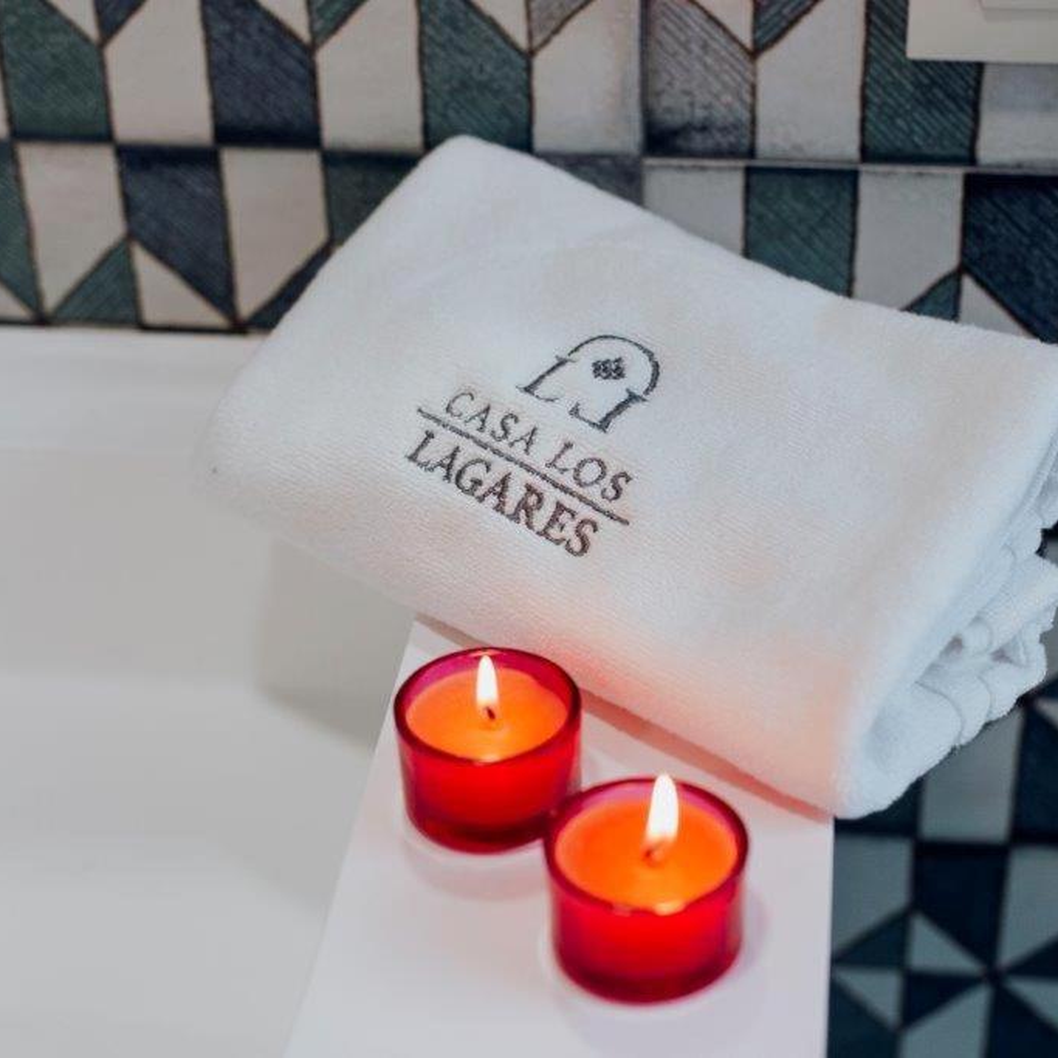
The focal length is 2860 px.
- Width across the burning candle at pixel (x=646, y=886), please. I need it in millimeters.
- approx. 55 millimeters
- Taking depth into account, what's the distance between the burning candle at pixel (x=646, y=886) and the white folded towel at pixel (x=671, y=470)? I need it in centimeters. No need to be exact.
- approx. 12 centimeters
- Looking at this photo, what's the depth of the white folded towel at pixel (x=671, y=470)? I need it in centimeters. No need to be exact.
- approx. 77 centimeters
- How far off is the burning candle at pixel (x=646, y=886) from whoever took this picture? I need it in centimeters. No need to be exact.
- approx. 71 centimeters
